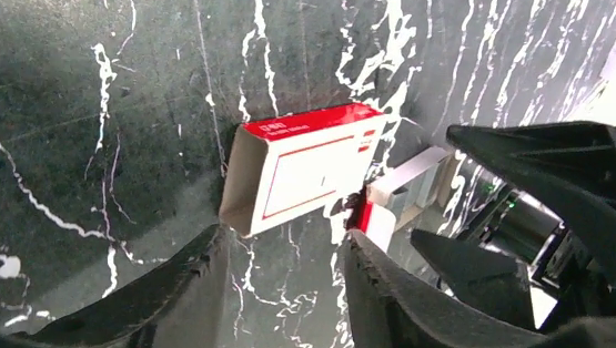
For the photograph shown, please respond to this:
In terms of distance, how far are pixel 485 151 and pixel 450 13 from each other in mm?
73

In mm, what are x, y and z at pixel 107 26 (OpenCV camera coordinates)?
(-45, -33, 106)

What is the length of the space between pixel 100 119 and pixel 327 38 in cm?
8.5

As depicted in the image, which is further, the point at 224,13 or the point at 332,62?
the point at 332,62

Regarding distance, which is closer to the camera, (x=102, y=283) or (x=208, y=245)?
(x=208, y=245)

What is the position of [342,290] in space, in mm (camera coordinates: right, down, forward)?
(22, 76, 310)

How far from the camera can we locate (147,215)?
14.4 centimetres

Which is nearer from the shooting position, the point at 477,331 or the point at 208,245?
the point at 477,331

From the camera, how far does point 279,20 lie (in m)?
0.146

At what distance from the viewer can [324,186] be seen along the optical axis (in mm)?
186

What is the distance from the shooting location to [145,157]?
0.436 ft

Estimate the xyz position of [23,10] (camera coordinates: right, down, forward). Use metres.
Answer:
(-0.056, -0.032, 0.091)

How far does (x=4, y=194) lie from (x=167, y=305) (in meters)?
0.053

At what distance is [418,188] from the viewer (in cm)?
30.6

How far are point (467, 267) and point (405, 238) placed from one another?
0.056m

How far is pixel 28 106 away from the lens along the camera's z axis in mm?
101

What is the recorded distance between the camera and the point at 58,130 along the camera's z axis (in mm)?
109

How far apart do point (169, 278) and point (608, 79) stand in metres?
0.726

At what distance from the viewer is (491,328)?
73mm

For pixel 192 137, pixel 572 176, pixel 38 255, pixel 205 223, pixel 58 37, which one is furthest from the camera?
pixel 572 176

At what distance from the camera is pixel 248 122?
0.519 feet

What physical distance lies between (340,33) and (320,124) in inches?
1.32

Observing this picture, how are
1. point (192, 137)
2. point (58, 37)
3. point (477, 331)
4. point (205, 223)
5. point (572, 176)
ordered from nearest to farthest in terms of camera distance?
point (477, 331) → point (58, 37) → point (192, 137) → point (205, 223) → point (572, 176)
